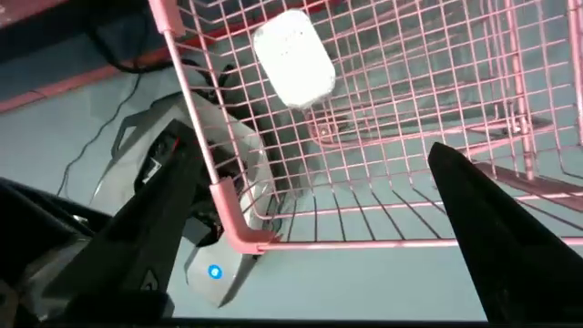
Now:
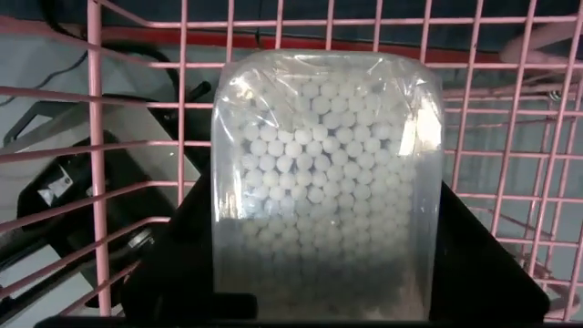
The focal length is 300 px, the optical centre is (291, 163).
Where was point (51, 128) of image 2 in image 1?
[138, 133]
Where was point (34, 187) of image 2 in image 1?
[140, 178]
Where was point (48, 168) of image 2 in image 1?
[144, 162]
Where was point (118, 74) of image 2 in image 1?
[164, 86]
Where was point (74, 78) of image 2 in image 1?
[135, 102]
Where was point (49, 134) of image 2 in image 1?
[138, 136]
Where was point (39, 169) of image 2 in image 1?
[138, 167]
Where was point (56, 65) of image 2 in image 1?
[120, 97]
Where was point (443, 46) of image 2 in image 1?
out of view
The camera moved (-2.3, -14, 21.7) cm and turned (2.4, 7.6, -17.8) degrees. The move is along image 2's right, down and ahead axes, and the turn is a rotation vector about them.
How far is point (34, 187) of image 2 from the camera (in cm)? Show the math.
In image 1: (140, 178)
Lens distortion: small
Without the rotation = (140, 178) rotated by (-2.4, -7.6, 17.8) degrees = (88, 135)
Parallax in x = 88 - 34 = 54 px
Pixels from centre = 88 - 291 = -203 px
Depth = (focal length × move right - pixels from centre × move ahead) / parallax = (300 × (-2.3) - (-203) × 21.7) / 54 = (-690 - (-4405.1)) / 54 = 3715.1 / 54 = 68.8 cm
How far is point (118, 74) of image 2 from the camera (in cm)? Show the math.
In image 1: (164, 86)
Lens distortion: small
Without the rotation = (164, 86) rotated by (-2.4, -7.6, 17.8) degrees = (147, 52)
Parallax in x = 147 - 118 = 29 px
Pixels from centre = 147 - 291 = -144 px
Depth = (focal length × move right - pixels from centre × move ahead) / parallax = (300 × (-2.3) - (-144) × 21.7) / 29 = (-690 - (-3124.8)) / 29 = 2434.8 / 29 = 84.0 cm
